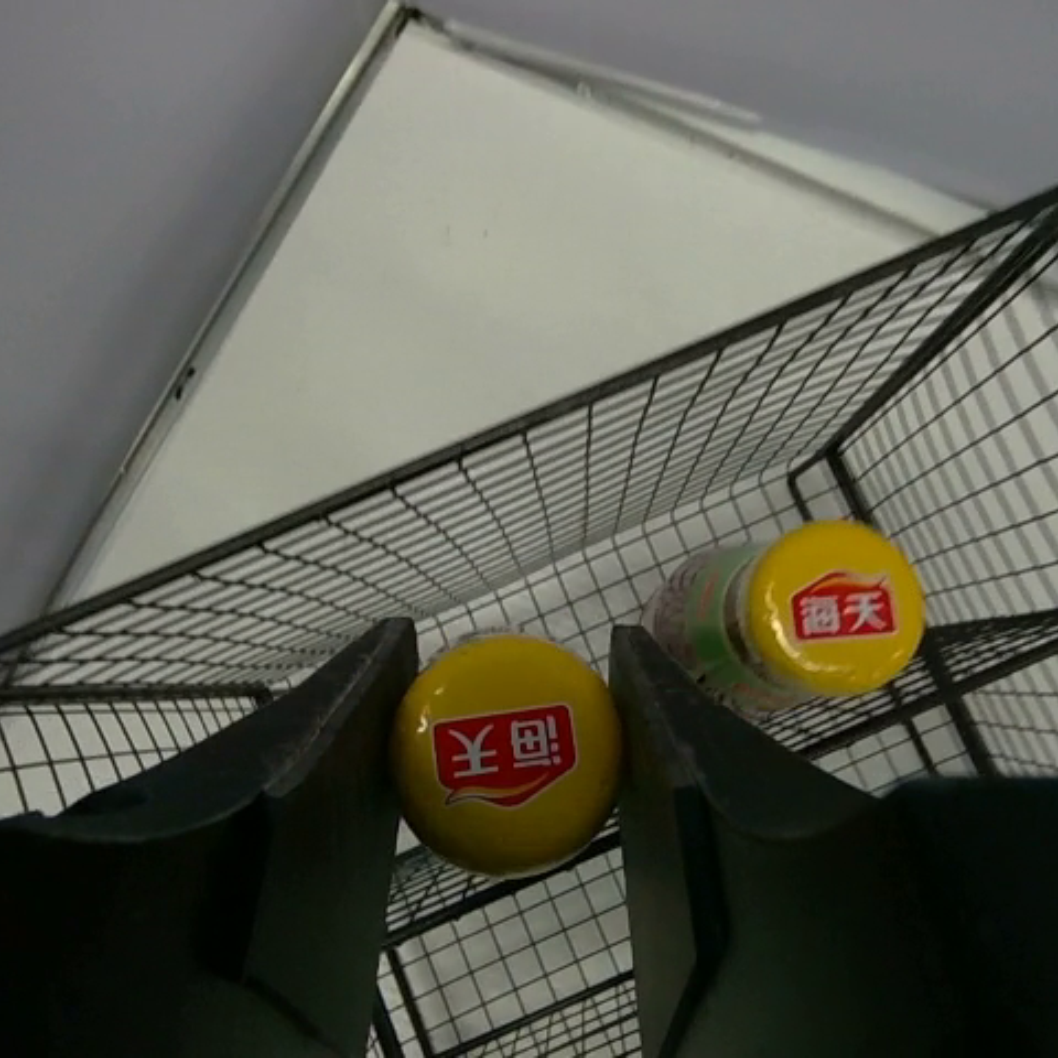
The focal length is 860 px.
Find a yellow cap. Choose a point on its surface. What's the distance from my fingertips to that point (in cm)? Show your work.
Where the fingertips would meet: pixel (514, 641), depth ≈ 14.9 cm
Yellow cap: pixel (503, 750), depth ≈ 11.4 cm
Ahead = object depth - fingertip depth = 11.4 - 14.9 = -3.5 cm
Right of the fingertips ≈ 0.0 cm
Down from the fingertips ≈ 1.0 cm
Straight-line distance = sqrt(ahead^2 + right^2 + down^2) = sqrt((-3.5)^2 + 0.0^2 + 1.0^2) = 3.6 cm
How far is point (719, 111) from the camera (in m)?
0.44
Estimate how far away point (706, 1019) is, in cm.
7.0
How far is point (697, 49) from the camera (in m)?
0.42
